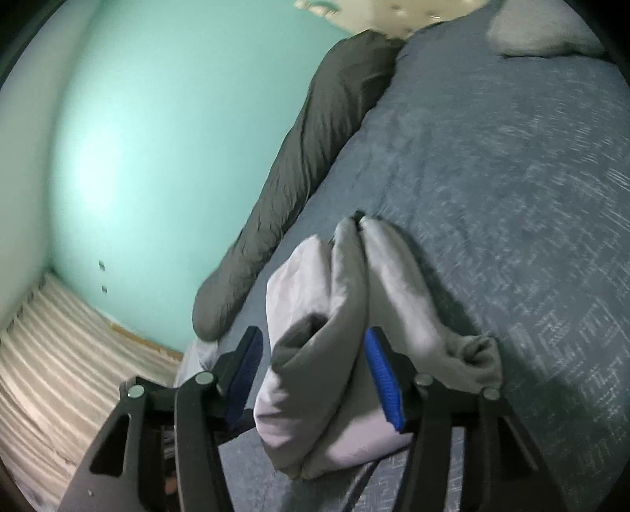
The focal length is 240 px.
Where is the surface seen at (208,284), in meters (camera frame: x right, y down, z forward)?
(-0.596, 0.089, 1.297)

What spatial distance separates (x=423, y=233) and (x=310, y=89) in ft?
2.740

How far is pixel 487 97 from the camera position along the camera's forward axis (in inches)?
8.11

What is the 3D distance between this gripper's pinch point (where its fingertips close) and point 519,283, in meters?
0.152

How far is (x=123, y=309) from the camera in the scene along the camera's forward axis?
5.583 ft

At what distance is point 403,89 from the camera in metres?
0.528

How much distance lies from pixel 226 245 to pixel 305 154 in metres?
0.737

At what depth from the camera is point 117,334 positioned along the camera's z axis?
5.818ft

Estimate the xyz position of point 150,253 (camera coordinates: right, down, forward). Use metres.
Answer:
(-1.078, -0.099, 1.352)

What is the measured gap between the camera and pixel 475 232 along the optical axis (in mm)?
192

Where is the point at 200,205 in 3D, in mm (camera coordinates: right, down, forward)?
(-611, -342, 1188)

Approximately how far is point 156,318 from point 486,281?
2.176 metres

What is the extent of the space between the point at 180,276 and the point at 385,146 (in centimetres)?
146.7

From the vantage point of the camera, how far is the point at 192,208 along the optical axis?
1198 mm

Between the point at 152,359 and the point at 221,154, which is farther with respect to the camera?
the point at 152,359

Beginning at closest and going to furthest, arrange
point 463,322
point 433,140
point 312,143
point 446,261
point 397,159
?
1. point 463,322
2. point 446,261
3. point 433,140
4. point 397,159
5. point 312,143

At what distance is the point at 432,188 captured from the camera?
282mm

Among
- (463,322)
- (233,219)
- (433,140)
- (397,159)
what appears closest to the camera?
(463,322)

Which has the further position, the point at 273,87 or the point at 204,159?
the point at 204,159

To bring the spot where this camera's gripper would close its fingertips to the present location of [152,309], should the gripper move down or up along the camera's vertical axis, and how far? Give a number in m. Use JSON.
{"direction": "down", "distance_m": 0.298}

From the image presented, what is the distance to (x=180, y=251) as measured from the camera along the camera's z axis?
4.433ft

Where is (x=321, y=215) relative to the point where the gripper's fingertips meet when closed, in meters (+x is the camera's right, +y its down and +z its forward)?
(0.023, -0.190, 0.567)

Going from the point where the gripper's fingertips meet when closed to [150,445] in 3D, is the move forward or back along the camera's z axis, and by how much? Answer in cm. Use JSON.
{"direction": "back", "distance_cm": 7.9}

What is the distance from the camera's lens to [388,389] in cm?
8.8

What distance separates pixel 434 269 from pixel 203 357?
56.98 inches

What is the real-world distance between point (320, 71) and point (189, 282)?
1429 millimetres

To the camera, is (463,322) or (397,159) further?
(397,159)
